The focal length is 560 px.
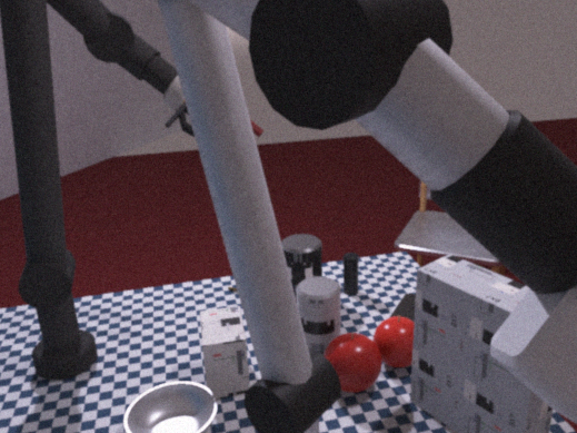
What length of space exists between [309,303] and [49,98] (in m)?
0.443

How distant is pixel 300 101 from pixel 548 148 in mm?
107

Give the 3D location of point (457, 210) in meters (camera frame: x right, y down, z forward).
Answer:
(0.074, -0.002, 0.242)

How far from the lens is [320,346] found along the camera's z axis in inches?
33.25

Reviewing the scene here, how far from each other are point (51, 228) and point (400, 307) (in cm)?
57.2

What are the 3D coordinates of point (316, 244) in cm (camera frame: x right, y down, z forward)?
(5.1, 4.9, 100.3)

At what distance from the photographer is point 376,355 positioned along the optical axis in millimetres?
781

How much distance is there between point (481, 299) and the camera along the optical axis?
0.630 meters

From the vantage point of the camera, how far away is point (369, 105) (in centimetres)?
22.1

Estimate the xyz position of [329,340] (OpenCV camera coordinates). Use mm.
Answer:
(63, 184, 844)

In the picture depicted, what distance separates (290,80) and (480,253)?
6.908ft

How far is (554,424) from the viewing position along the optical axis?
0.723 m

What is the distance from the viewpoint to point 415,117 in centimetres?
22.6

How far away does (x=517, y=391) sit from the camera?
2.042 feet

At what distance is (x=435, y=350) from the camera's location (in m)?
0.713

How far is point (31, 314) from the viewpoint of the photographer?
1042mm

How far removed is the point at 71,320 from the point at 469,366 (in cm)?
57.2
